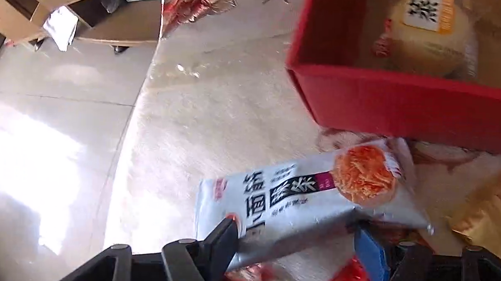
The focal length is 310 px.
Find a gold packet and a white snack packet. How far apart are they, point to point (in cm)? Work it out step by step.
Gold packet: at (494, 219), depth ~ 14.6 cm
White snack packet: at (286, 206), depth ~ 13.6 cm
Offset in the image plane ~ 11.7 cm
Depth offset = 14.6 - 13.6 = 1.0 cm
Total distance = sqrt(offset in the image plane**2 + depth offset**2) = sqrt(11.7**2 + 1.0**2) = 11.7 cm
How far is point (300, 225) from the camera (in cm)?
13.1
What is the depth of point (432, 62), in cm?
15.6
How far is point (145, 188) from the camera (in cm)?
22.0
